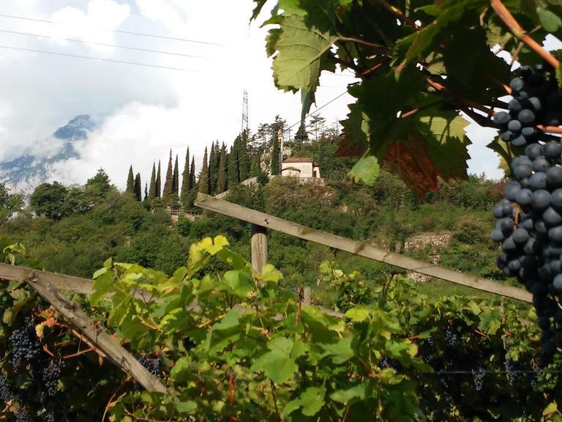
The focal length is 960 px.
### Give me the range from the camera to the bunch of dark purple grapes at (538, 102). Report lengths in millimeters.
790 millimeters

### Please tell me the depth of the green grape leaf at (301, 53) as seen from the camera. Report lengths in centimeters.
105.9 centimeters

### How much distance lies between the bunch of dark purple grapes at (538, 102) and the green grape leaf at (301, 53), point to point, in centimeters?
35.5 centimeters

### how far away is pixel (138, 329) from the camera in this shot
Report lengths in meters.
1.528 meters

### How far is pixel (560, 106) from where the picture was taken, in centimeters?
79.2 centimeters

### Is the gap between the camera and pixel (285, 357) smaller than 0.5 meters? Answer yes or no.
no

